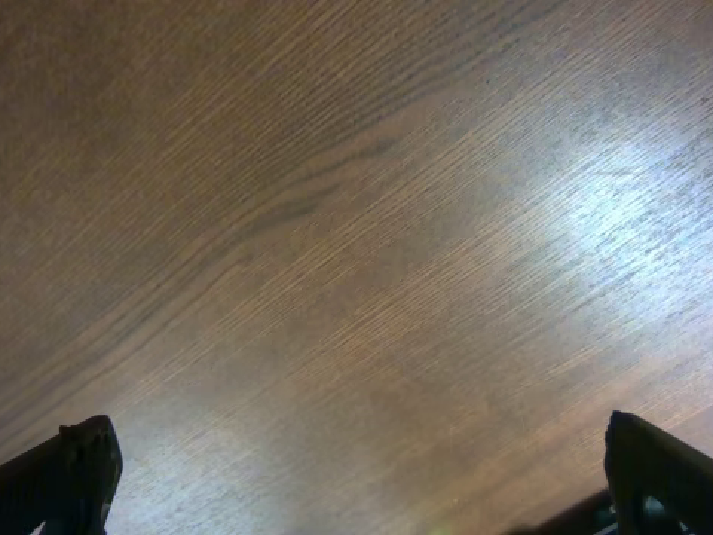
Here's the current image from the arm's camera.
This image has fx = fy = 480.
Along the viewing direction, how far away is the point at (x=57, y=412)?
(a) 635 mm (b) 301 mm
b
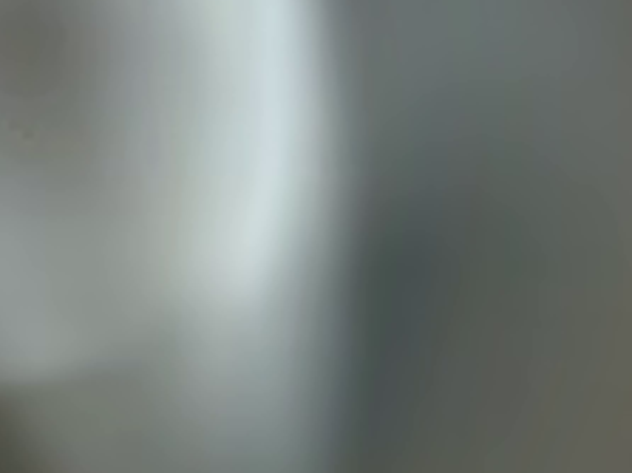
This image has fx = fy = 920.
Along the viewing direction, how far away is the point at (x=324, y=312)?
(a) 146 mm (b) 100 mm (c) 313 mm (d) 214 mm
b
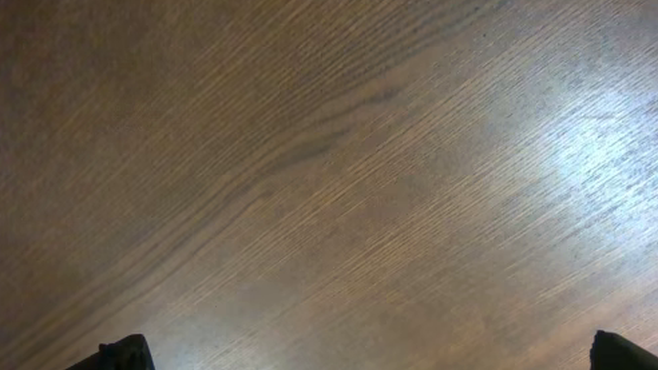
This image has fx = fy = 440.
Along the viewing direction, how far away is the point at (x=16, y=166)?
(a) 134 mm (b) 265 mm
b
